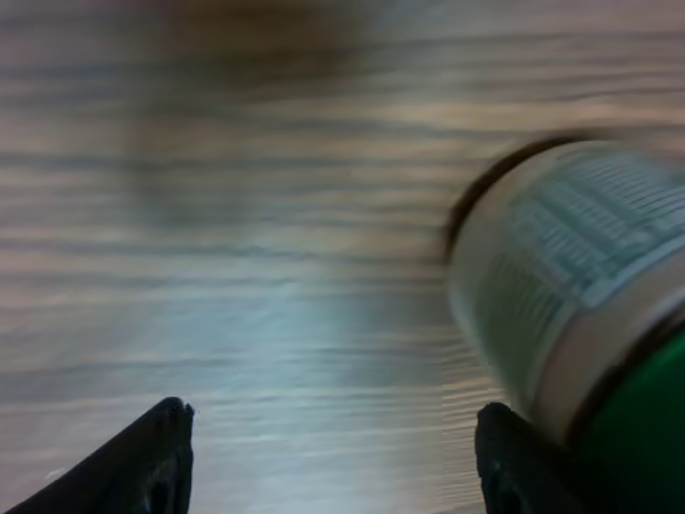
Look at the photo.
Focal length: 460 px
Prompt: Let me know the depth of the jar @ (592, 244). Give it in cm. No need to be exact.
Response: 9 cm

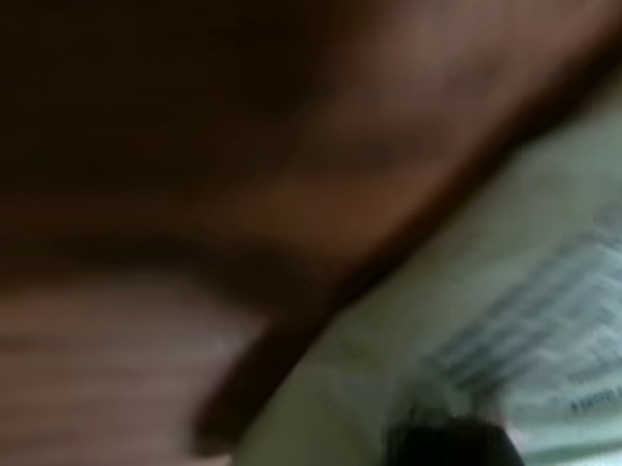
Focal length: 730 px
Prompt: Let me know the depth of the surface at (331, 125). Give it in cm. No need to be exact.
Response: 8 cm

